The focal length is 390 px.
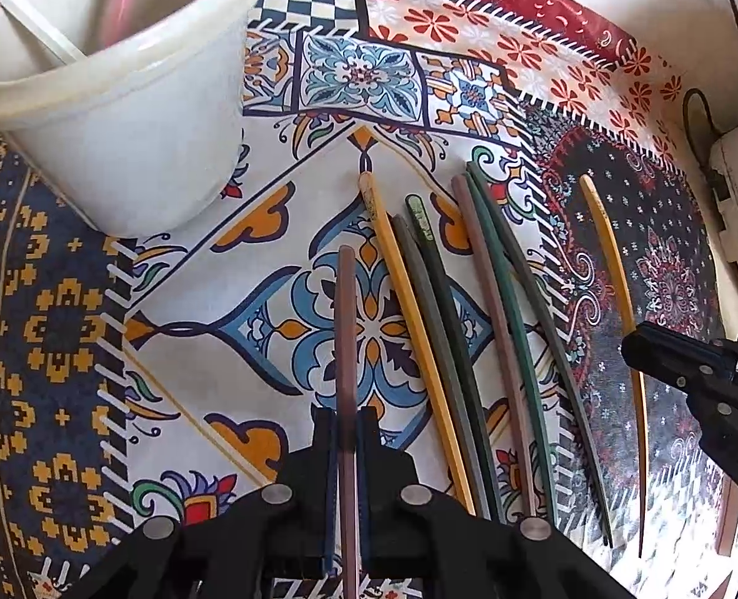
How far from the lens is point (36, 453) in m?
0.102

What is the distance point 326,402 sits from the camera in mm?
143

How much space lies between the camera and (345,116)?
17.3cm

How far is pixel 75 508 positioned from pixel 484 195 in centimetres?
23.3

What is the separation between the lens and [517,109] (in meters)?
0.216

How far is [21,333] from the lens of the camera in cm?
11.1

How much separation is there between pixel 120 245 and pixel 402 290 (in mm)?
117

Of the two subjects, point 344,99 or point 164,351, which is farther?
point 344,99

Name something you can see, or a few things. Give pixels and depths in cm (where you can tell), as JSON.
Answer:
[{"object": "mauve-pink chopstick", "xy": [345, 320]}, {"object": "white plastic bowl", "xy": [110, 107], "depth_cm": 6.4}]

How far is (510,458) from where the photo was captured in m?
0.159

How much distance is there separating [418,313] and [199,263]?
0.090 metres

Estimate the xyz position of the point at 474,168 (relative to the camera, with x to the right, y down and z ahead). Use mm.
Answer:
(54, -67, 183)

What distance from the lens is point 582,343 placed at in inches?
7.30

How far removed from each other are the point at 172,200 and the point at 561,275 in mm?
189

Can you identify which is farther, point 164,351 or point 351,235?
point 351,235

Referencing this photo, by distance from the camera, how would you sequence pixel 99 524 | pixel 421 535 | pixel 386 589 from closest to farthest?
pixel 421 535 → pixel 99 524 → pixel 386 589

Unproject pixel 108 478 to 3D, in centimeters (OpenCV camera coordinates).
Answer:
(-9.9, 6.7, 11.1)

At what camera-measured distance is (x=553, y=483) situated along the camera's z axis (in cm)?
15.8
